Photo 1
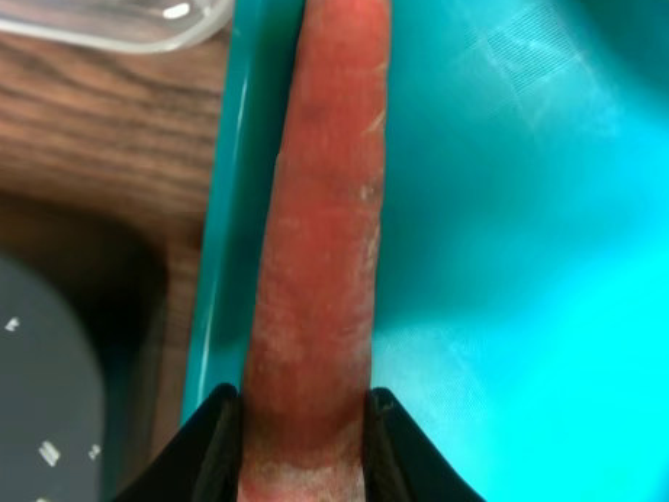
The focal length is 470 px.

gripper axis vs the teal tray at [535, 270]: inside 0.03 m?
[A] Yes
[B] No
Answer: [B] No
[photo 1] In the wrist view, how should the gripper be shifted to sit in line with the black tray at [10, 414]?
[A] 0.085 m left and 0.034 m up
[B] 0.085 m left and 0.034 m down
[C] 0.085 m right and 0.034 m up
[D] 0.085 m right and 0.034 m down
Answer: [B] 0.085 m left and 0.034 m down
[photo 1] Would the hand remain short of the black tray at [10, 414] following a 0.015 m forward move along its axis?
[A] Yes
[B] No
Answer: [A] Yes
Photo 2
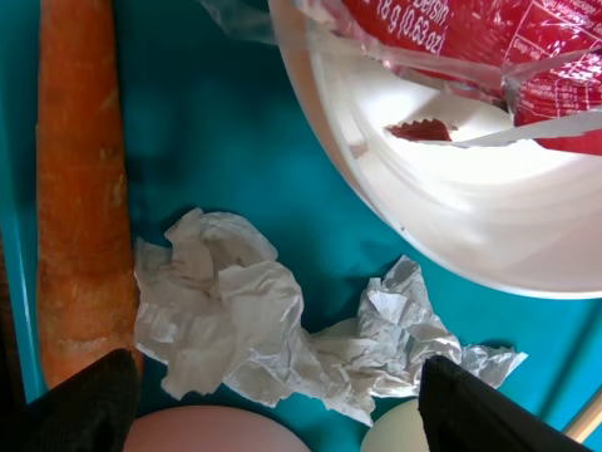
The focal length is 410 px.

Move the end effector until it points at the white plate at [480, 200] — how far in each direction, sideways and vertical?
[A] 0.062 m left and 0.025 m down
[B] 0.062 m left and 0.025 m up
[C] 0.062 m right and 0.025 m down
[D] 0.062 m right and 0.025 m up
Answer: [D] 0.062 m right and 0.025 m up
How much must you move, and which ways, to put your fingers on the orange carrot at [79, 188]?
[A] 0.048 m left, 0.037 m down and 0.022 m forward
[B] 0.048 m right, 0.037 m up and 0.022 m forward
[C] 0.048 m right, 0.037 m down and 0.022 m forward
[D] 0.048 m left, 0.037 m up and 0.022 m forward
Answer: [D] 0.048 m left, 0.037 m up and 0.022 m forward
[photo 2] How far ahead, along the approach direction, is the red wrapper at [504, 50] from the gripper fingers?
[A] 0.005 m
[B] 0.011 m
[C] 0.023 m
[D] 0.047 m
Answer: [C] 0.023 m
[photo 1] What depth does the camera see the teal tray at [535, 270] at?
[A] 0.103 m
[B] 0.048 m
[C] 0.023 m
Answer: [A] 0.103 m
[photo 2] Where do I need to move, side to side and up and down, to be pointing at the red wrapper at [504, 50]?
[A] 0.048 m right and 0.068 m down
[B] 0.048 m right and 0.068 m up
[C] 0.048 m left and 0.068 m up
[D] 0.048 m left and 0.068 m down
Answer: [B] 0.048 m right and 0.068 m up
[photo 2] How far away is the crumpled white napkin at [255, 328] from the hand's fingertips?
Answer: 0.025 m.
